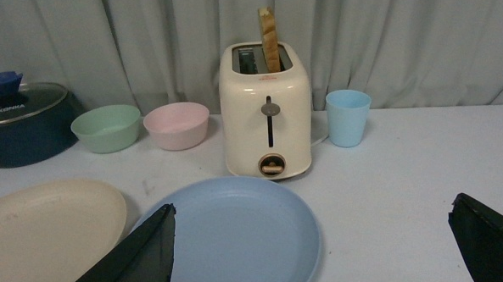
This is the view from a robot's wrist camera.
Counting only the direction the gripper points, the blue plate near (x=248, y=249) is ahead of the jaw tips by 20.1 cm.
From the hand's current position, the blue plate near (x=248, y=249) is to the left.
